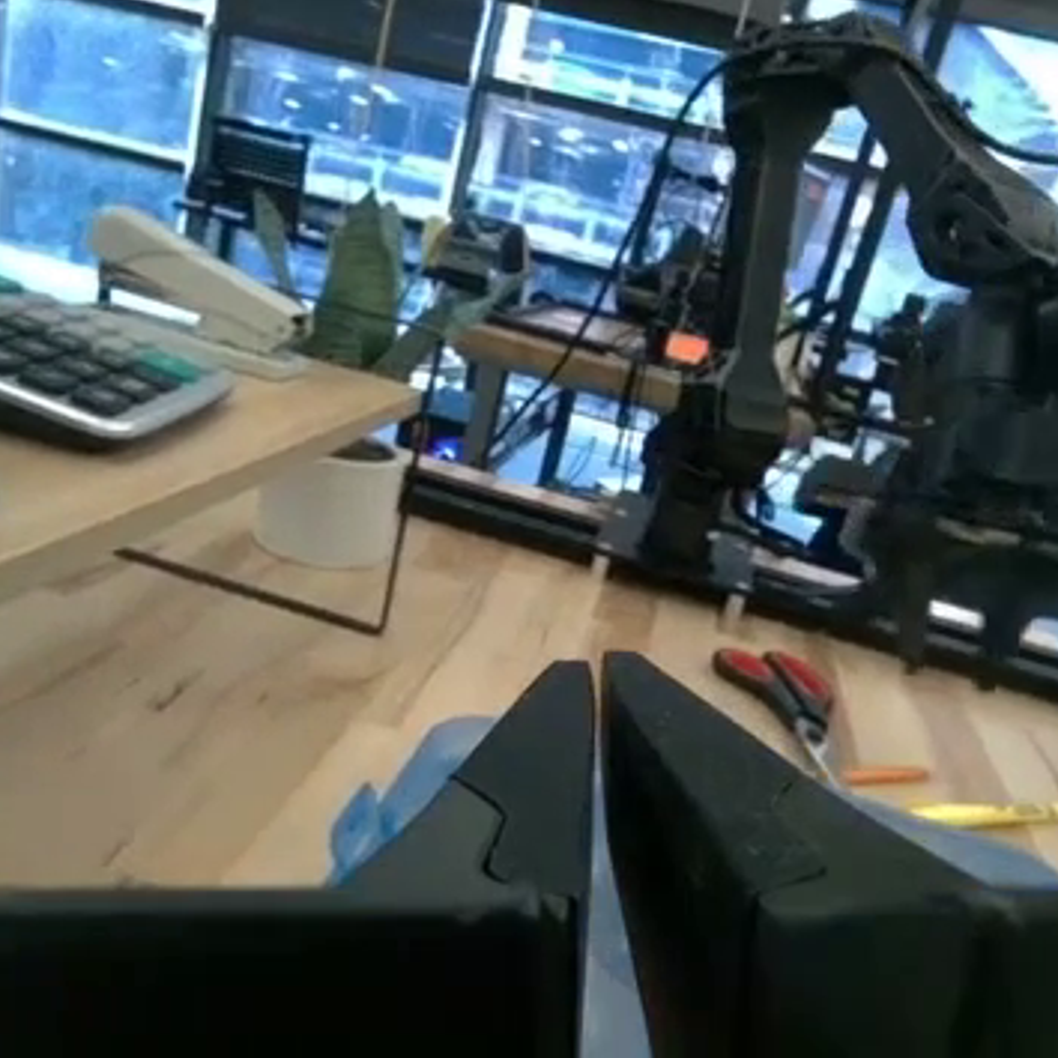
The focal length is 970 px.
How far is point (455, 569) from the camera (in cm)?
70.0
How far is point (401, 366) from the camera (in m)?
0.613
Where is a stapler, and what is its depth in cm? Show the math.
Pixel: (156, 267)
Opposite edges: (90, 240), (306, 362)
Size in pixels = sqrt((306 - 90)^2 + (362 - 240)^2) = 248 px
Actual size ≈ 11.9 cm
Depth = focal length * actual size / size in pixels = 970 * 11.9 / 248 = 46.5 cm
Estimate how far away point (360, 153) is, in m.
4.225
